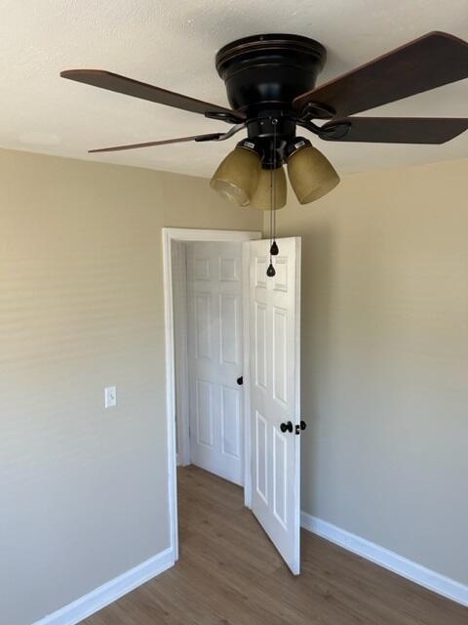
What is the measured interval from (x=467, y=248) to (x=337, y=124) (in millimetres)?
1669

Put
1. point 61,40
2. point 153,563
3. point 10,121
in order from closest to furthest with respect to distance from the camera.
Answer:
point 61,40 → point 10,121 → point 153,563

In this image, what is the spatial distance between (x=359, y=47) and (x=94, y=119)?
96 cm

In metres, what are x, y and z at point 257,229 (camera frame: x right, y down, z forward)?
(0.17, -0.60, 3.41)

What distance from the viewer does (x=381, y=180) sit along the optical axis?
2.72 m

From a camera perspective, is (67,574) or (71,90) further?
(67,574)

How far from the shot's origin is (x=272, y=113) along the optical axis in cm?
106

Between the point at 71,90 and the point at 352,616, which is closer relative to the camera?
the point at 71,90

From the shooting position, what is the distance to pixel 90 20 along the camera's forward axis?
966 millimetres

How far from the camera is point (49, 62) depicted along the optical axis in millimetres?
1167

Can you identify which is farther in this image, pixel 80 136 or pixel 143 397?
pixel 143 397

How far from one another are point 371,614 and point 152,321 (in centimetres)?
200

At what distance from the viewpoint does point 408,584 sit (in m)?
2.76

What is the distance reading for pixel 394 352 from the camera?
9.00 feet

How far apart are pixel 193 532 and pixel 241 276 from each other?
1.87 m

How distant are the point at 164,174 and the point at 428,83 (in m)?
2.09

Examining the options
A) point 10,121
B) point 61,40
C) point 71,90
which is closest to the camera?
point 61,40

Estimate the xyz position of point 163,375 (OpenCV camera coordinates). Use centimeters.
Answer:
(-43, 38, 284)

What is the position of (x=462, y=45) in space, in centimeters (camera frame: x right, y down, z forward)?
(33, -39, 68)

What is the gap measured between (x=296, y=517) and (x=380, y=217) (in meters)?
1.82

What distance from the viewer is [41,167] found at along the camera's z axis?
2238 mm

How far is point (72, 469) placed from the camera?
8.07 ft

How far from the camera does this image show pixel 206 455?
4.17 m
